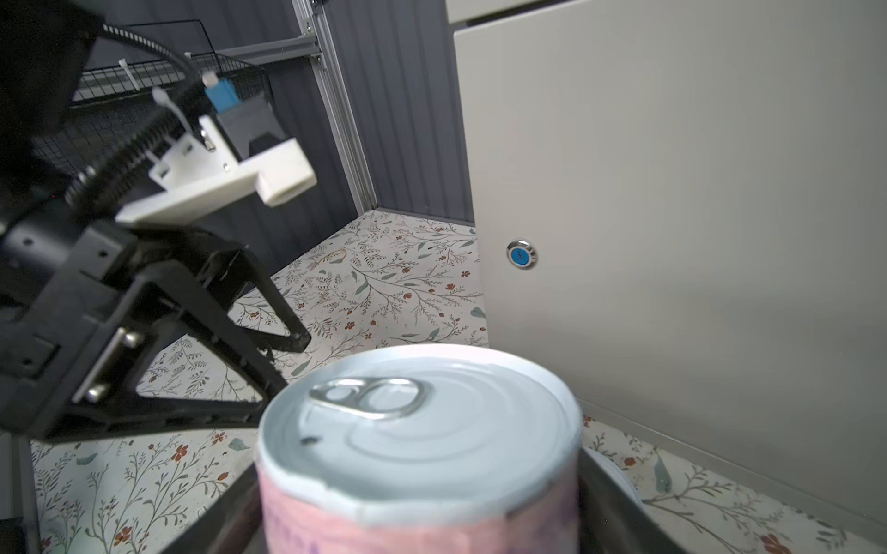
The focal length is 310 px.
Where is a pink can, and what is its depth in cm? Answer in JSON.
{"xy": [420, 445], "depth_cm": 6.9}
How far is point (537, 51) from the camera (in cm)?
17.9
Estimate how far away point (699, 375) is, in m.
0.228
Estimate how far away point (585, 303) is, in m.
0.252
